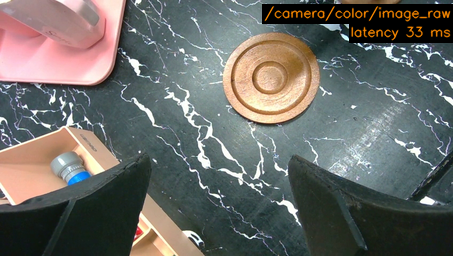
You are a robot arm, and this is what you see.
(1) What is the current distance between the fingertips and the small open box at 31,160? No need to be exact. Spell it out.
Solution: twenty-five centimetres
